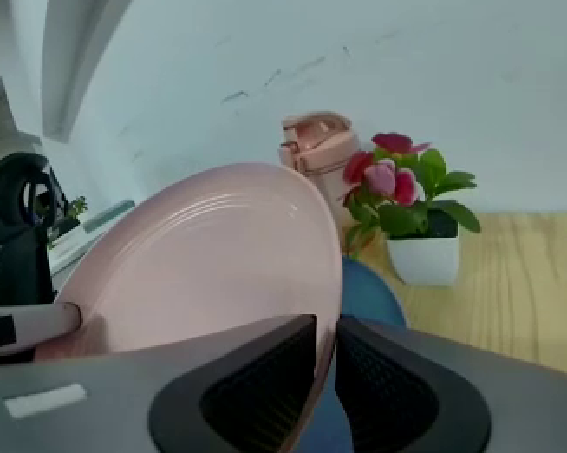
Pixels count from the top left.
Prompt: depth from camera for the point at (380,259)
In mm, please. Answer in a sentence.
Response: The distance between the lens and the point at (380,259) is 302 mm.

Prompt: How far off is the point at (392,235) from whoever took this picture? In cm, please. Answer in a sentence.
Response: In this image, the depth of the point at (392,235) is roughly 21.7 cm.

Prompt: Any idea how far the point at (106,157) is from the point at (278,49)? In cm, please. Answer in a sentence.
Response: The direct distance between the point at (106,157) and the point at (278,49) works out to 123.7 cm.

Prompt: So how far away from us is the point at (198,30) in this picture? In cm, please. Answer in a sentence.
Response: In this image, the depth of the point at (198,30) is roughly 40.5 cm.

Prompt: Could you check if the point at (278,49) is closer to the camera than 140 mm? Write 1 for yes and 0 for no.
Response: 0

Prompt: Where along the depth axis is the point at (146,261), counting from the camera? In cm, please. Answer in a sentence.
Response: Relative to the camera, the point at (146,261) sits at a depth of 20.4 cm.

